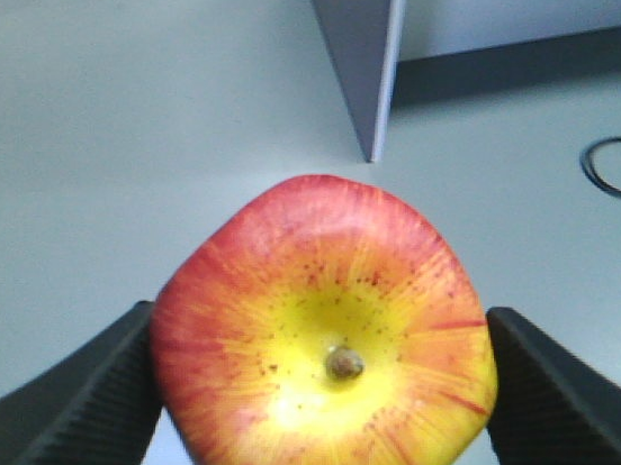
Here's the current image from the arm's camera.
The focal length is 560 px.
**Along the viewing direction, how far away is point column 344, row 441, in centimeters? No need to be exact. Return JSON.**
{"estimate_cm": 10}

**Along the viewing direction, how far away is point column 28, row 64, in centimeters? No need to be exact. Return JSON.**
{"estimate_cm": 150}

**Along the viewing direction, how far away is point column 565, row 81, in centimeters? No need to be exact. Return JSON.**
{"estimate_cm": 145}

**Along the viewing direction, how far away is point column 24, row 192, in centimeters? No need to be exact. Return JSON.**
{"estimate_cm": 131}

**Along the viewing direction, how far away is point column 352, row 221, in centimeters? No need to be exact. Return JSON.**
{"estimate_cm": 11}

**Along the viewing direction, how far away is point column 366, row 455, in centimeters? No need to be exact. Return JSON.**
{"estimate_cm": 10}

